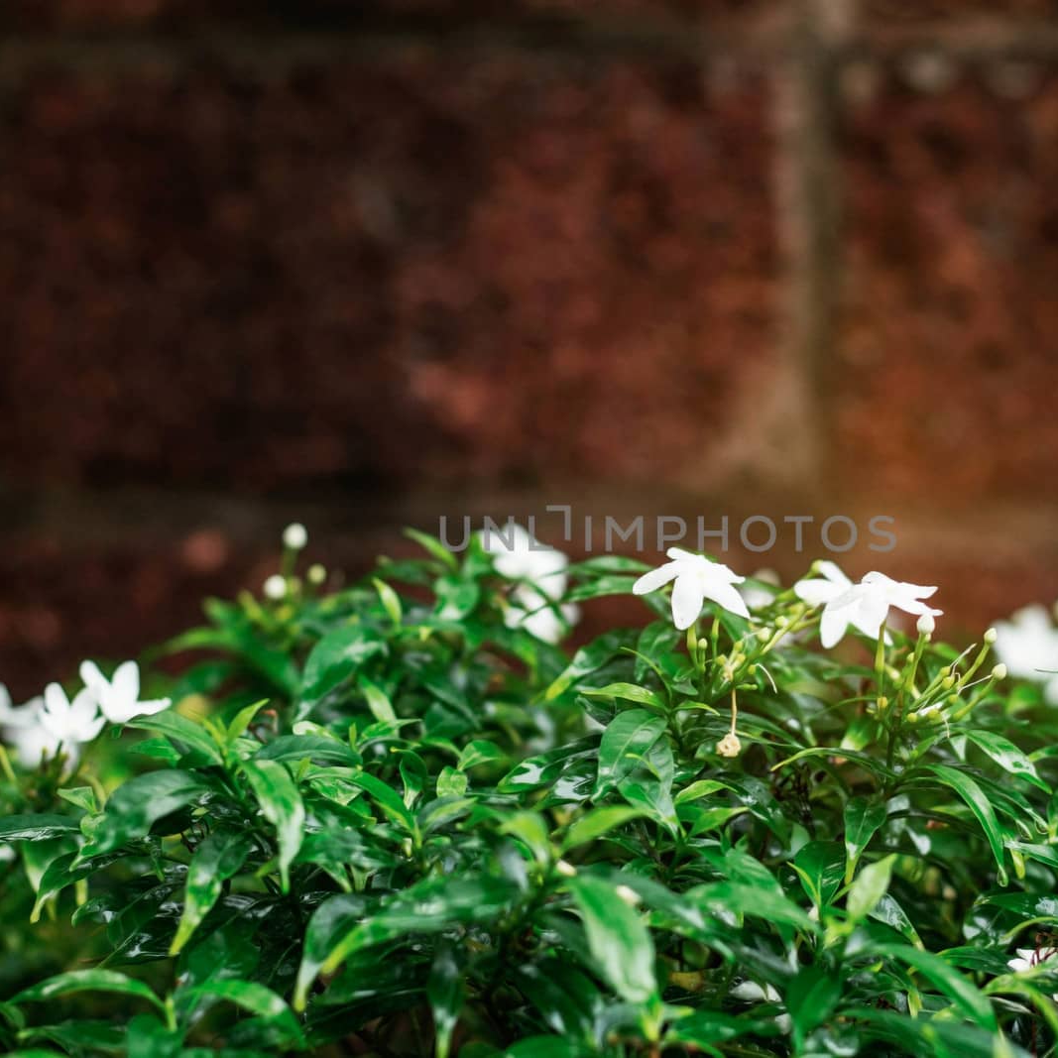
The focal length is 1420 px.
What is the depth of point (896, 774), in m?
0.42
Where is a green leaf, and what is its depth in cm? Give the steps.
Position in the image: (87, 986)
Edges: (11, 999), (156, 994)
Apparent size = sqrt((156 - 11)^2 + (999 - 994)^2) = 145 px
Real size: about 3.7 cm
Distance from the camera = focal length * real size / apparent size = 1420 * 3.7 / 145 = 36.2 cm
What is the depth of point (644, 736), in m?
0.40
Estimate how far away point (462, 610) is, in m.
0.49
